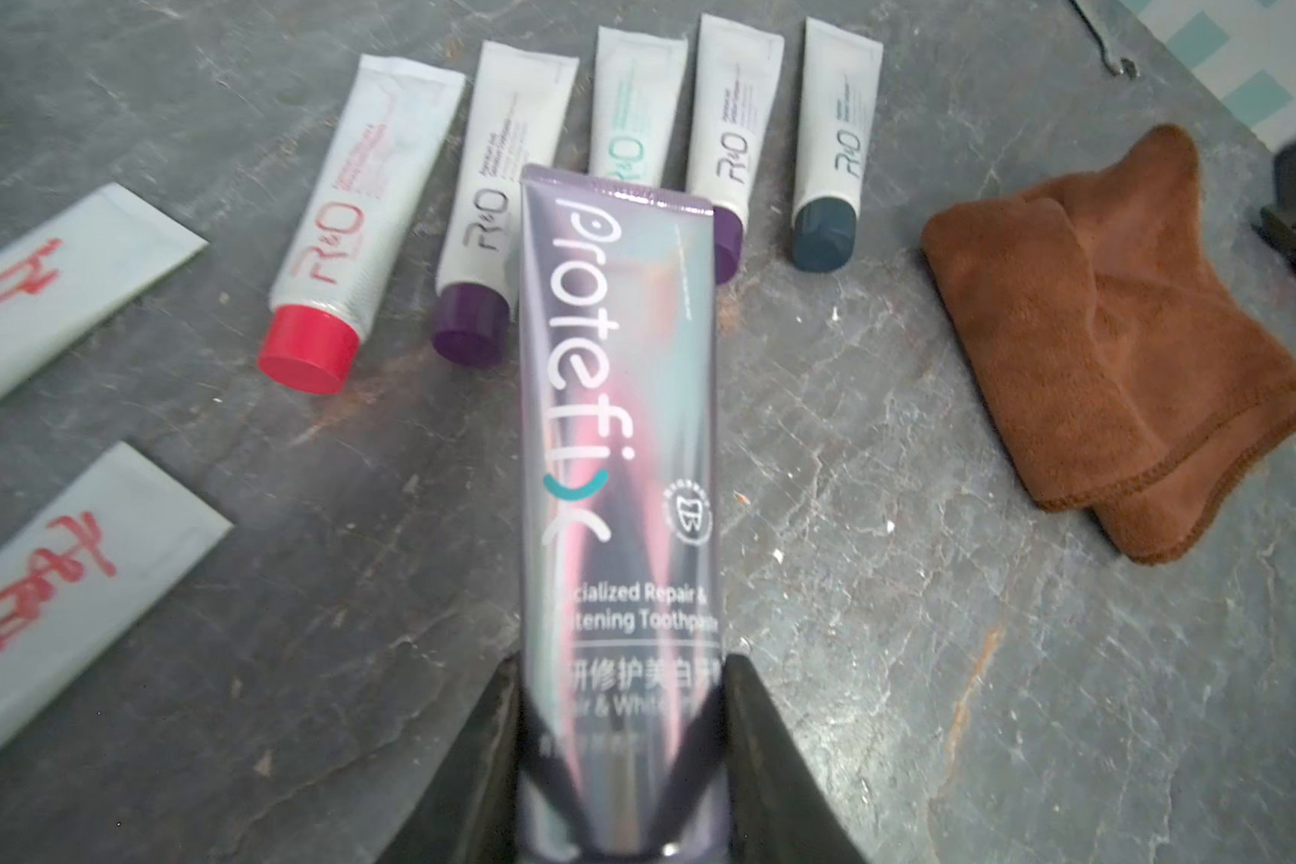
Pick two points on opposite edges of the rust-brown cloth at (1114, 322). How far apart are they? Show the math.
Physical span ~ 17.1 cm
Edges: (1048, 182), (1210, 524)
Span in the image = sqrt((1210 - 1048)**2 + (524 - 182)**2) = 378 px
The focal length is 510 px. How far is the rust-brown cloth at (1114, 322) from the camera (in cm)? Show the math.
Distance = focal length * physical span / span in the image = 510 * 17.1 / 378 = 23.1 cm
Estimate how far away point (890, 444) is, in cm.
22.4
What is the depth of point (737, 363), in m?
0.224
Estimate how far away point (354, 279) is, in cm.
18.1
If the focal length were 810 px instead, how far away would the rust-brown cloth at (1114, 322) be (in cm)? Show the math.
Distance = focal length * physical span / span in the image = 810 * 17.1 / 378 = 36.6 cm
